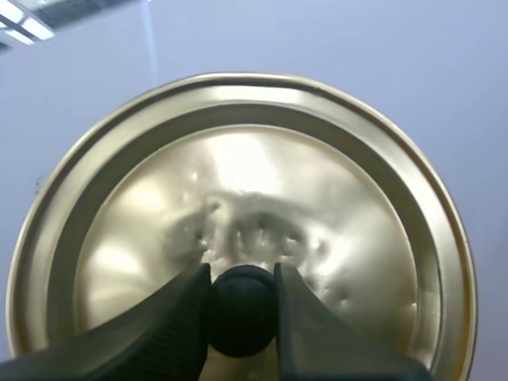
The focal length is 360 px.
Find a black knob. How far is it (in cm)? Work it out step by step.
Pixel: (242, 304)
Edges: (240, 266), (240, 357)
Span in the image = 357 − 266 = 91 px
True span ≈ 2.9 cm
Depth = focal length × true span / span in the image = 360 × 2.9 / 91 = 11.5 cm
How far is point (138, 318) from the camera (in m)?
0.083
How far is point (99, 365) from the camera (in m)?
0.058
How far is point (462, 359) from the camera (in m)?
0.134
